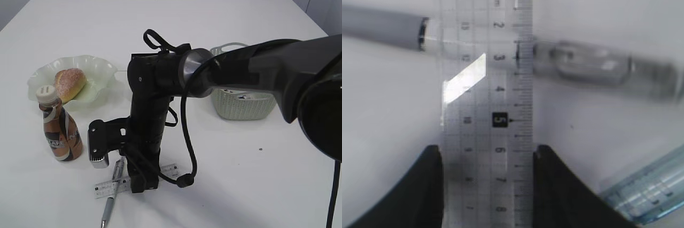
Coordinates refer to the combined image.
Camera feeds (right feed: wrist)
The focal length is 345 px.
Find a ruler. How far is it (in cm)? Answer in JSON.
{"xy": [486, 89], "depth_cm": 11.4}
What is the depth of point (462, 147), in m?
0.117
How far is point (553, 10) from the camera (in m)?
0.118
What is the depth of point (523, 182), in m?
0.116
